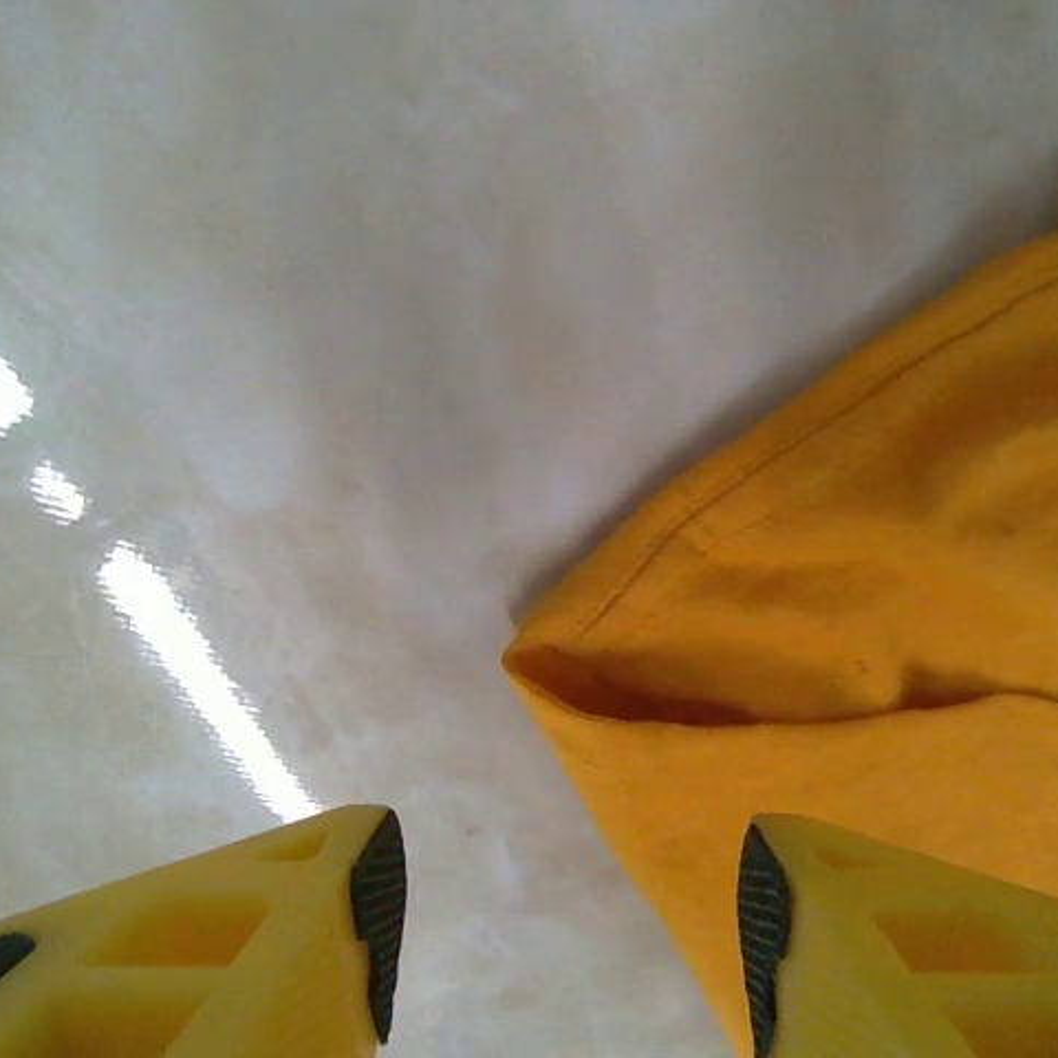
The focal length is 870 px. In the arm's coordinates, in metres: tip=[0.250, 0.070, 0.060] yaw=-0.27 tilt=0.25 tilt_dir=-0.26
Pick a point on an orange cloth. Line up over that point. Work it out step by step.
Orange cloth: pixel (959, 616)
Going straight down, the gripper lands at: (501, 638)
Gap right in the picture ~ 0.080 m
Gap up in the picture ~ -0.005 m (measured parallel to the ground, though from here the point appears above the landing spot)
Picture right, in the arm's axes = (cos(yaw), sin(yaw)) = (cos(-0.27), sin(-0.27)) = (0.964, -0.267)
Picture up, in the arm's axes = (-sin(yaw), cos(yaw)) = (0.267, 0.964)
Move = gap right * picture right + gap up * picture up = 0.080 * (0.964, -0.267) + (-0.005) * (0.267, 0.964) = (0.076, -0.026) m
Target = tip + move = (0.250, 0.070) + (0.076, -0.026) = (0.326, 0.044) m
Distance to move = sqrt(0.076**2 + (-0.026)**2) = 0.080 m
Already lined up (within 0.02 m)? 0.080 >= 0.02, so no
